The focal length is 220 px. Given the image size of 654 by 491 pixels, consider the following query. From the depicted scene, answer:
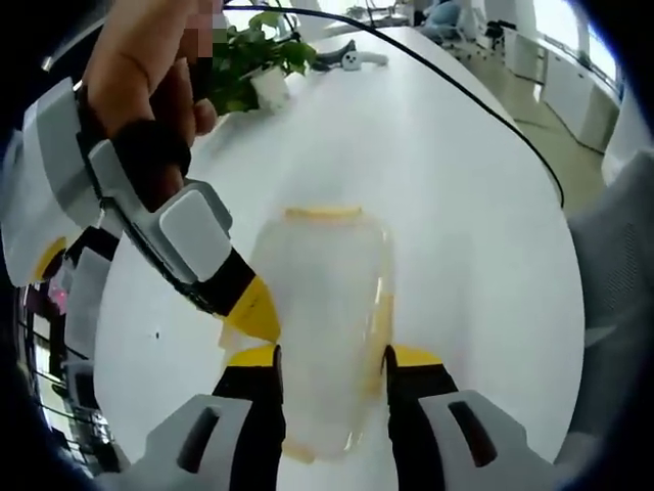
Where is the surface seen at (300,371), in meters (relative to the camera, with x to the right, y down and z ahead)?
(-0.030, 0.120, 0.182)

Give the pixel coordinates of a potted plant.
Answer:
(255,56)

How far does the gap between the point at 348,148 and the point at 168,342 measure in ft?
1.365

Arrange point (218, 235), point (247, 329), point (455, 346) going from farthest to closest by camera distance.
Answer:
point (455, 346) > point (247, 329) > point (218, 235)

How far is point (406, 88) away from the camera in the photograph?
349mm

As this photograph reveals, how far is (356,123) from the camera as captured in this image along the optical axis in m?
0.327

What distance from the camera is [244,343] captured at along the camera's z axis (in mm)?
211

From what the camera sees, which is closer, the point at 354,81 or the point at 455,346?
the point at 455,346

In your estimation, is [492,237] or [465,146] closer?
[492,237]

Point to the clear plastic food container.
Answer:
(325, 307)

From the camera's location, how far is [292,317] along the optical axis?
21.0 cm

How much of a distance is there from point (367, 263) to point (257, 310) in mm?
138

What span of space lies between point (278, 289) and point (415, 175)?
209mm

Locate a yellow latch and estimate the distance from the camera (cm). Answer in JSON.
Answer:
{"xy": [323, 214], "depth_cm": 25.5}

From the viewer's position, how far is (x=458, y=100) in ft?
0.948

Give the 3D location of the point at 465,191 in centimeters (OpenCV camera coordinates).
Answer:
(15.3, -6.3, 21.1)

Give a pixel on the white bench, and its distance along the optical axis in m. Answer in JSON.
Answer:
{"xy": [460, 205], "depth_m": 0.206}

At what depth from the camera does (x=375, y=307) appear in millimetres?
190

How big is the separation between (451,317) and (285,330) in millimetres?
160

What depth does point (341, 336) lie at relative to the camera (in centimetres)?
18.8

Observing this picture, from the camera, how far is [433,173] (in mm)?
235
